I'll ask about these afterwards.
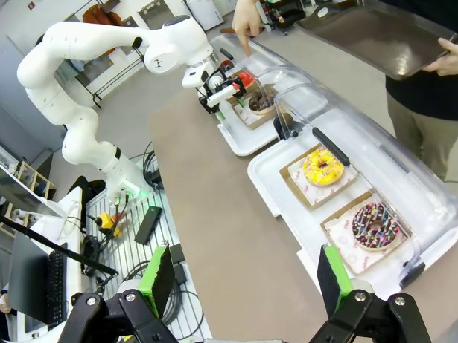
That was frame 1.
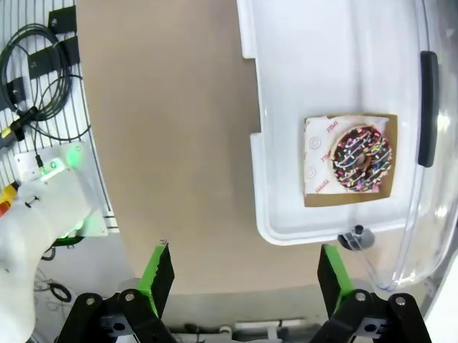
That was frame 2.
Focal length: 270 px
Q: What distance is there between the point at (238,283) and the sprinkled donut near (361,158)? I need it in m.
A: roughly 0.31 metres
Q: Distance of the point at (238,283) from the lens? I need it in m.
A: roughly 0.47 metres
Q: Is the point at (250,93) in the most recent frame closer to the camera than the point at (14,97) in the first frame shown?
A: yes
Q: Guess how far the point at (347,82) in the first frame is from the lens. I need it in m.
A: roughly 1.94 metres
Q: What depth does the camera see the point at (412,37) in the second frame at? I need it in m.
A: roughly 0.30 metres
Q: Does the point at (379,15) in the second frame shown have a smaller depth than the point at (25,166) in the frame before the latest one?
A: yes
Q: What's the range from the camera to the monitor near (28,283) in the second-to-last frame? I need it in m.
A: roughly 0.81 metres
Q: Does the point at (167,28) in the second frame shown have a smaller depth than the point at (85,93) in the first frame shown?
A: yes
